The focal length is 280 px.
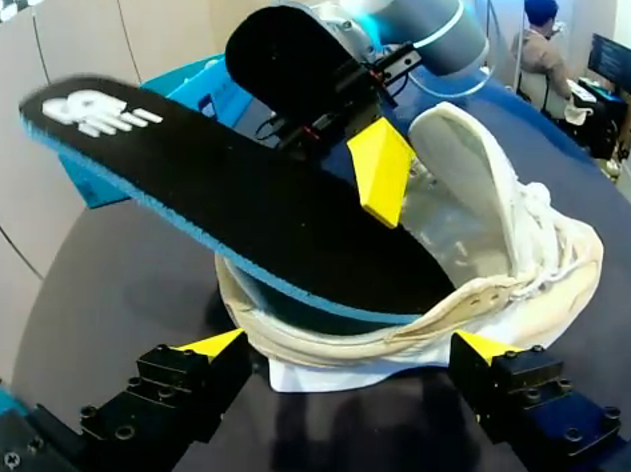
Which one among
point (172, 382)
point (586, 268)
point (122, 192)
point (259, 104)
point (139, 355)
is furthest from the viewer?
point (259, 104)

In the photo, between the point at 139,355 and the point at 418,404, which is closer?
the point at 418,404

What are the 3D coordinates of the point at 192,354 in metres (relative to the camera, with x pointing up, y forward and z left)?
(-0.038, 0.080, 0.041)

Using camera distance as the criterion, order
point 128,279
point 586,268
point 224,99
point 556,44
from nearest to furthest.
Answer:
point 586,268 < point 128,279 < point 224,99 < point 556,44

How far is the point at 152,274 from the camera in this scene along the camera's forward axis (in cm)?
28.7

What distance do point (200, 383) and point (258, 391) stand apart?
0.435 ft

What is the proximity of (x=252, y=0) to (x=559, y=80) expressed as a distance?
240.3 cm

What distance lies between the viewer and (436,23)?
0.595 ft

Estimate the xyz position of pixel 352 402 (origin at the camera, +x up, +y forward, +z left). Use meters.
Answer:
(-0.114, 0.169, -0.022)

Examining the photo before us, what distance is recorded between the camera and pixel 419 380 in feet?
0.55

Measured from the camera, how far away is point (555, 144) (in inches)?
12.75

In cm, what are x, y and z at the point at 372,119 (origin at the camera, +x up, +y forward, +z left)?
(5.7, 12.6, -2.7)

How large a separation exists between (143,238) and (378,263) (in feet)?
1.13

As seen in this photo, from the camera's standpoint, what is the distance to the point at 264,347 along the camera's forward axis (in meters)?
0.14

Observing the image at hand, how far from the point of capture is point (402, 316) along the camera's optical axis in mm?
105

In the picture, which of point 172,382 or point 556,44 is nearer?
point 172,382

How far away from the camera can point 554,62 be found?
0.99m

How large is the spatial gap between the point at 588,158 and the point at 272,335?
52.8cm

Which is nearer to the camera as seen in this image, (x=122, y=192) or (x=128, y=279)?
(x=128, y=279)

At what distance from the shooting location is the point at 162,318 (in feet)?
0.80

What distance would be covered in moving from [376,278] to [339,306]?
0.078ft

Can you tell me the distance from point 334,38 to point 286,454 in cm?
27.0

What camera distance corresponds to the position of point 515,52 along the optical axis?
4.057 ft
